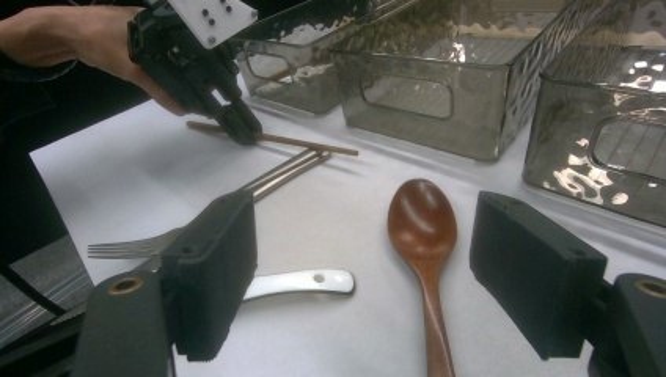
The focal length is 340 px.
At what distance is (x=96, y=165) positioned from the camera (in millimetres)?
384

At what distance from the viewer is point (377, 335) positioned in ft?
0.57

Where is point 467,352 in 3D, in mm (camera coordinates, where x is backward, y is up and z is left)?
(-160, -77, -64)

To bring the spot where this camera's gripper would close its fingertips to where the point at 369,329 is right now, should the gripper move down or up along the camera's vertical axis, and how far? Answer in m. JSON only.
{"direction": "down", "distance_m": 0.067}

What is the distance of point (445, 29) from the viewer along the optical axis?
434 mm

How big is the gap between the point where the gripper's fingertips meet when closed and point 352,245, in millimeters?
116

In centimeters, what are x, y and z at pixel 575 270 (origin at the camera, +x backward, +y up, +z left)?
(-6.6, -1.6, -4.8)

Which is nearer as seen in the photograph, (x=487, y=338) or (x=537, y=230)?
(x=537, y=230)

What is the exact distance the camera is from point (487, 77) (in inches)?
8.48

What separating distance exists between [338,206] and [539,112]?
0.464 ft

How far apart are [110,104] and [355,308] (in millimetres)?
1365

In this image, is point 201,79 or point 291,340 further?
point 201,79

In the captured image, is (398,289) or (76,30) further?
(76,30)

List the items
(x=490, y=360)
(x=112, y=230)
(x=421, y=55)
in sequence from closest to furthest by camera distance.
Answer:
(x=490, y=360) < (x=112, y=230) < (x=421, y=55)

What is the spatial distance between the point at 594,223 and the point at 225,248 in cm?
21.7

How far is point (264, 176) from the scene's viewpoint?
0.29m

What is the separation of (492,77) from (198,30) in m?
0.21

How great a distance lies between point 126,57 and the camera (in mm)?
289

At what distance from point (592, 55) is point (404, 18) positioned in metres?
0.18

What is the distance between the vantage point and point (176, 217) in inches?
11.18

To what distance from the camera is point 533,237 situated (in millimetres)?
76

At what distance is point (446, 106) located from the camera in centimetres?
25.4

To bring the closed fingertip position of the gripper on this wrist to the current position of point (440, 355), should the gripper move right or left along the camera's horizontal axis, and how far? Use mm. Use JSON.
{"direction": "right", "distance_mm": 39}

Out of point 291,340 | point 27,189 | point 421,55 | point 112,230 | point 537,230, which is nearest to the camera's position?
point 537,230

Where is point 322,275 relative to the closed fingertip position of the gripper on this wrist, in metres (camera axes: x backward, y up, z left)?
(-0.084, -0.043, 0.014)

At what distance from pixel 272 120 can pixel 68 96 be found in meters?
1.15

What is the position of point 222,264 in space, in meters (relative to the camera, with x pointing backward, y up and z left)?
(-0.073, -0.016, 0.024)
